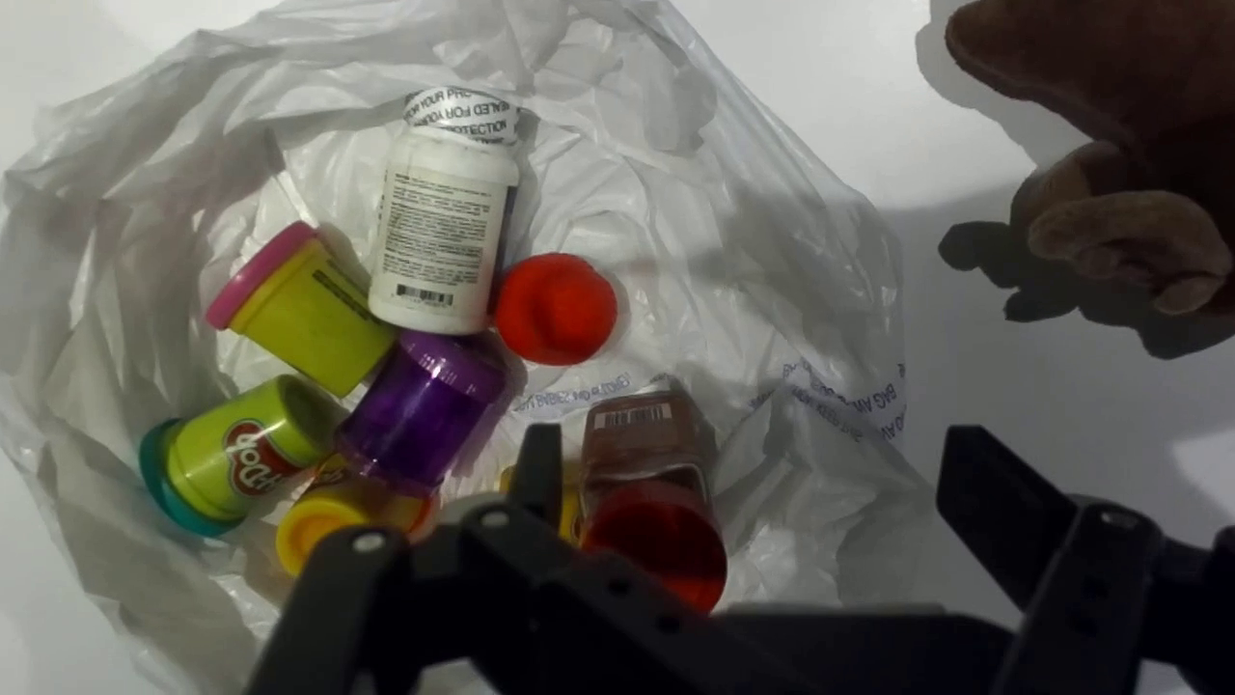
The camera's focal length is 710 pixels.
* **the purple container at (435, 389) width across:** 4 centimetres.
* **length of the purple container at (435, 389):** 6 centimetres.
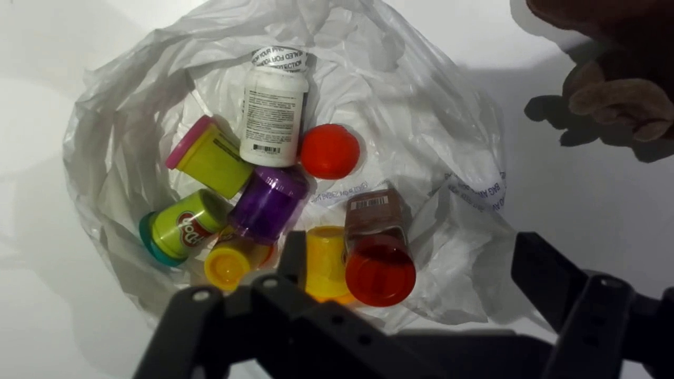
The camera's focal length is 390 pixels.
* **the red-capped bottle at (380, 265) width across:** 4 centimetres.
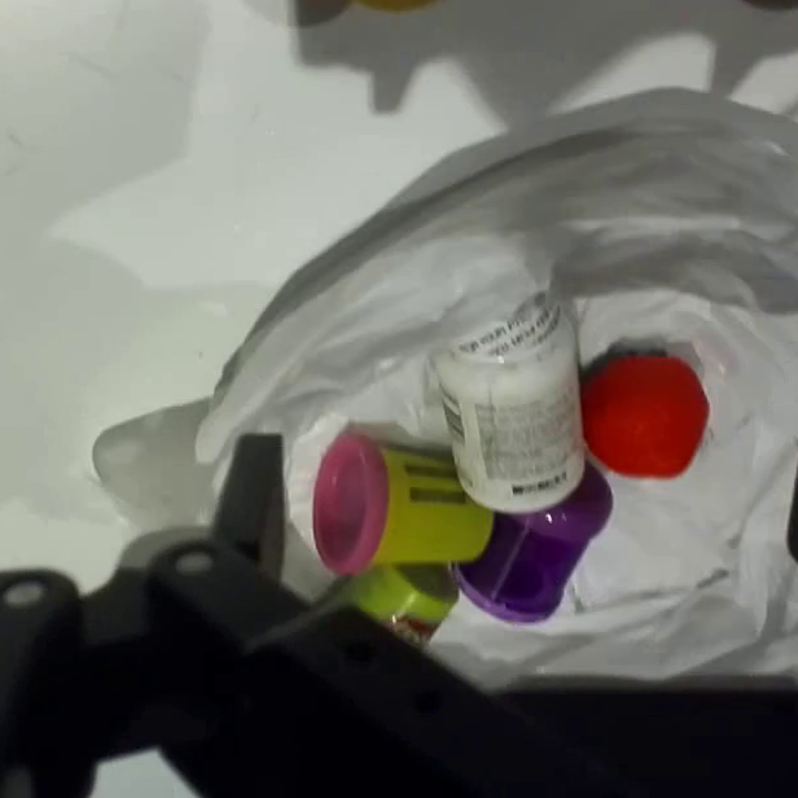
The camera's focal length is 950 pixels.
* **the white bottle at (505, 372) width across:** 4 centimetres.
